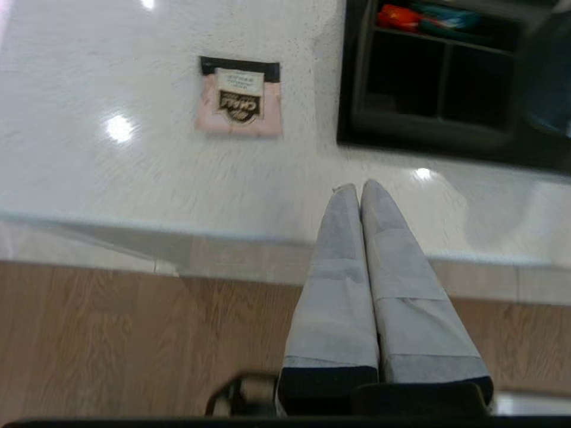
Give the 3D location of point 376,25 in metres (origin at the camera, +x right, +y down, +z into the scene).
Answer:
(0.091, -0.187, 0.378)

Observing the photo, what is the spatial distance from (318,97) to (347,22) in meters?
0.104

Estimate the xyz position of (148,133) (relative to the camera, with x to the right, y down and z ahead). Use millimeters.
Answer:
(-143, -85, 425)

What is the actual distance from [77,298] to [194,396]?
460 mm

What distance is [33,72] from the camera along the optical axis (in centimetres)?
43.4

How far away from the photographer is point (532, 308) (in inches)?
48.76

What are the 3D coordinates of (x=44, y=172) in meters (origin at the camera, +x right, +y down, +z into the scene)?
(-0.241, -0.041, 0.413)

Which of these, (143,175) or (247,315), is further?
(247,315)

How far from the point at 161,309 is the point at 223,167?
92.8cm

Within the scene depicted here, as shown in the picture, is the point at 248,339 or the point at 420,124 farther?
the point at 248,339

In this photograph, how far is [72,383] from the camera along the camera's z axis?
117.9 centimetres

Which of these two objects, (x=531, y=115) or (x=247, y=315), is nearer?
(x=531, y=115)

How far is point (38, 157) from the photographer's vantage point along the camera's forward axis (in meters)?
0.416

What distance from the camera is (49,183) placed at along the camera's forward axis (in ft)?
1.348

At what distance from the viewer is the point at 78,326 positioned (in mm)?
1208

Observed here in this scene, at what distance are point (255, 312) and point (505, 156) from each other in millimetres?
953

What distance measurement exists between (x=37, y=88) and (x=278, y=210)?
0.283 m

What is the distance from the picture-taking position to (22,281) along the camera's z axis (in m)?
1.226

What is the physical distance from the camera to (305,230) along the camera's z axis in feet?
1.343

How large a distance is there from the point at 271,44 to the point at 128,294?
3.297 ft

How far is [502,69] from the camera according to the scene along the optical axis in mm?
386
